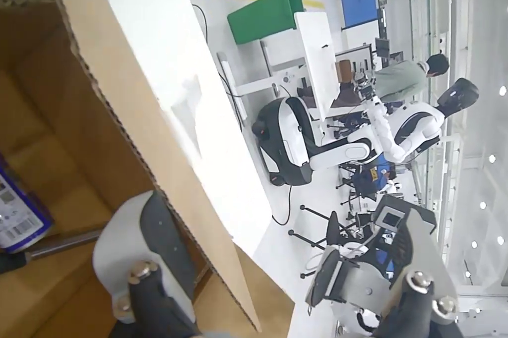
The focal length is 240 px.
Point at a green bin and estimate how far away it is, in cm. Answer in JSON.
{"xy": [268, 16], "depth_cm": 151.1}
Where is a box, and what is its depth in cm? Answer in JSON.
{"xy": [53, 83], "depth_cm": 18.6}
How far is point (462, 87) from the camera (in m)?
1.51
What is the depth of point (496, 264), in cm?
580.7
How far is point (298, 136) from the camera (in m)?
1.85
